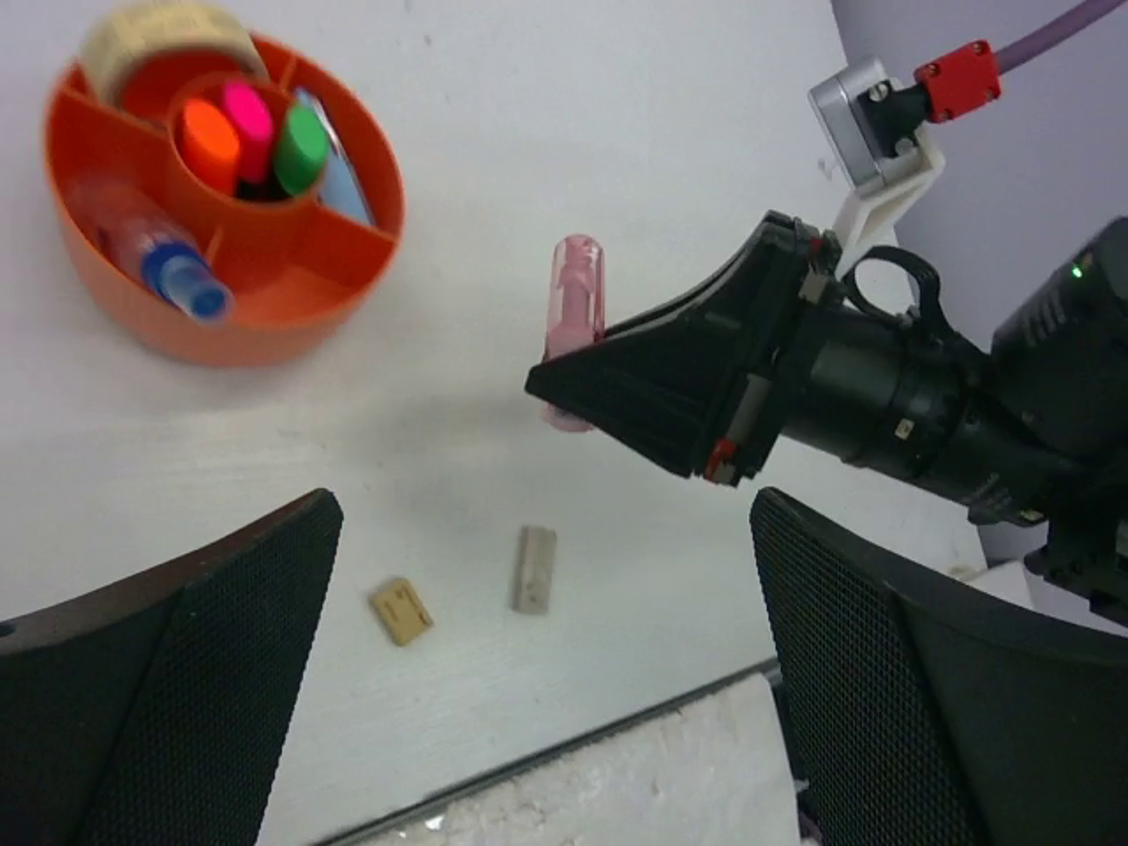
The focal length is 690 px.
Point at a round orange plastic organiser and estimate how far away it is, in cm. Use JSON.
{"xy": [300, 265], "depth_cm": 36.7}
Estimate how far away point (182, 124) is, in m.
0.271
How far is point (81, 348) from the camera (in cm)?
34.1
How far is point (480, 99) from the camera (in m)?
0.508
